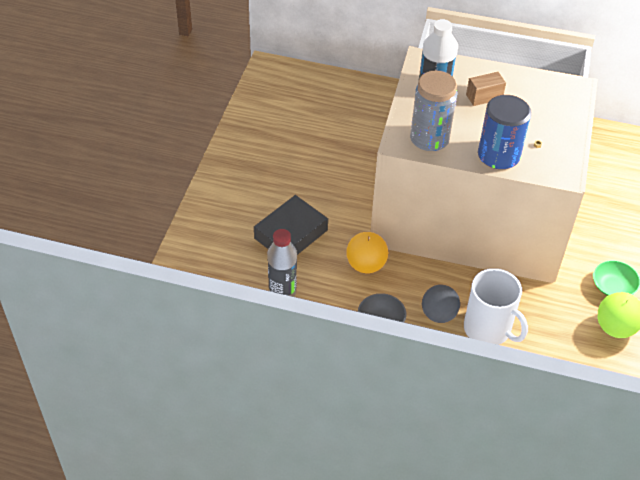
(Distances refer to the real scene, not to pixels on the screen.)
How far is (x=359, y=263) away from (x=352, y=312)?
0.676 meters

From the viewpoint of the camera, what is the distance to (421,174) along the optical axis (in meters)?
1.773

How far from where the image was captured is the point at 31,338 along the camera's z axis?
1409mm

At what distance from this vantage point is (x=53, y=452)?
8.531ft

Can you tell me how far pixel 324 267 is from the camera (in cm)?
191.7

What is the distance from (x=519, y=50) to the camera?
2038 millimetres

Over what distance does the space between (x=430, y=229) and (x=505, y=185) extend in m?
0.188

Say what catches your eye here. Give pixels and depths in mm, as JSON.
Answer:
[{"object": "block", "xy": [485, 88], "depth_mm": 1816}, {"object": "jar", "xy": [433, 110], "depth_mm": 1688}]

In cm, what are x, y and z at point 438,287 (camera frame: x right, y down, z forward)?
(20.8, 8.3, 181.2)

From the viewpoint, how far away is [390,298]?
1.846 metres

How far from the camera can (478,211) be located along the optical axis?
71.19 inches

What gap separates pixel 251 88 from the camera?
222.5cm

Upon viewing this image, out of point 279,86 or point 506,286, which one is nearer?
point 506,286

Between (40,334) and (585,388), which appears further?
(40,334)

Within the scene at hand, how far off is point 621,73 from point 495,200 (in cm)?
52.2

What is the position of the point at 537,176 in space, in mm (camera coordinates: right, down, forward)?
(366, -107, 1736)

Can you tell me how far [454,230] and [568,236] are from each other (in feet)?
0.658
